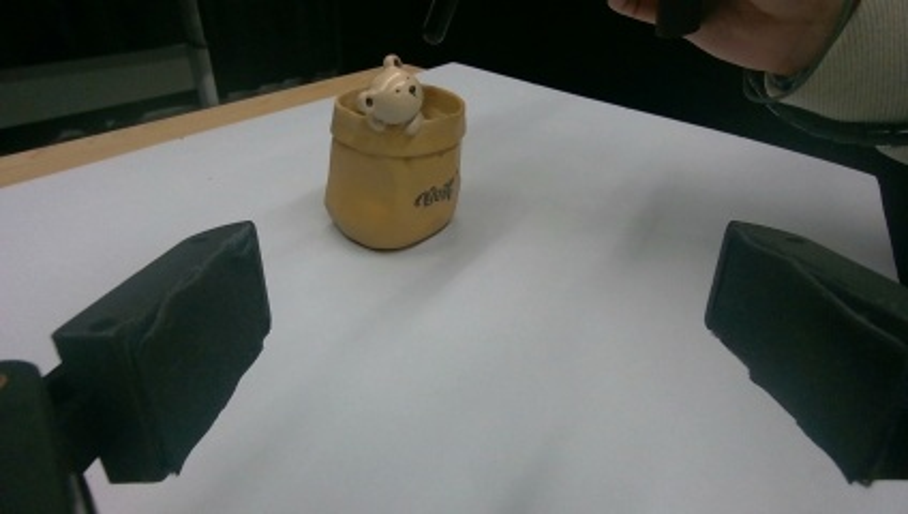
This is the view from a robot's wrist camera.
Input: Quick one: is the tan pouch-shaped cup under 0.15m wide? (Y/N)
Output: Y.
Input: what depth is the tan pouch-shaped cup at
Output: 0.254m.
